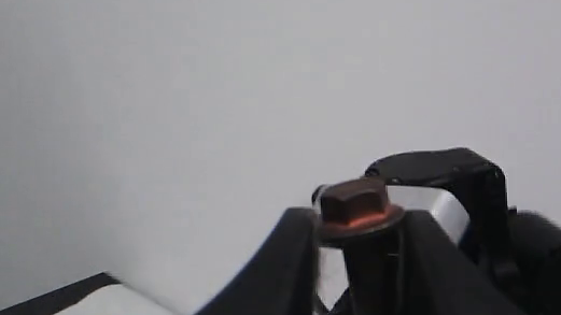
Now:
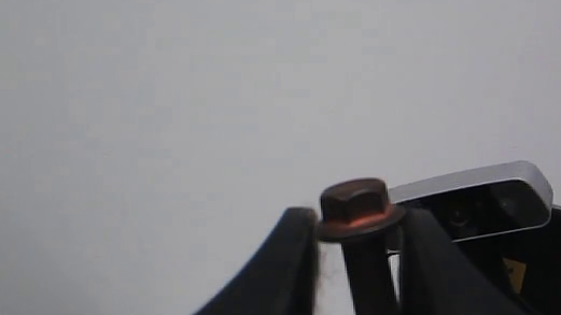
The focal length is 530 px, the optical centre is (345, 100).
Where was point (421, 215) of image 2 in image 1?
on the gripper
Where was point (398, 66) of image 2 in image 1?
[479, 96]
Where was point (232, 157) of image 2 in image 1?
[295, 132]
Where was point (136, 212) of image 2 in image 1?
[195, 153]
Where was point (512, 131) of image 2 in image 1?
out of view
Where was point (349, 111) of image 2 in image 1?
[417, 124]
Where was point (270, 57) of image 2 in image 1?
[359, 51]
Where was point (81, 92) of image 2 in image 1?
[182, 31]
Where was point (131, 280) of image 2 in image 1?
[173, 212]
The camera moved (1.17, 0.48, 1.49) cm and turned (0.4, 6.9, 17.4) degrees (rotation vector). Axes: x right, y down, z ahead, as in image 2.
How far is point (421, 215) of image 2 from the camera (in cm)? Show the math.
In image 1: it moves with the camera, so can't triangulate
Depth ≈ 11.3 cm
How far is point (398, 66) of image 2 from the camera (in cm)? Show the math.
In image 1: (479, 96)
Lens distortion: small
Without the rotation = (479, 96) rotated by (-0.4, -6.9, -17.4) degrees = (407, 70)
Shift in x = 407 - 398 = 9 px, too small to triangulate
Depth ≈ 61.6 cm
